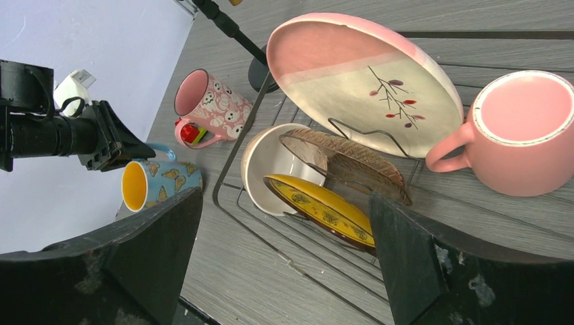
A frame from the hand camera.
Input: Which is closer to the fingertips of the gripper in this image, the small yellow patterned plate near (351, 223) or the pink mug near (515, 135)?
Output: the small yellow patterned plate
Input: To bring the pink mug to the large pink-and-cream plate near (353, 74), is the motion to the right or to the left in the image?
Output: left
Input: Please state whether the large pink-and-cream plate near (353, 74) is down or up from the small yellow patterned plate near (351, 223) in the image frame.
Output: up
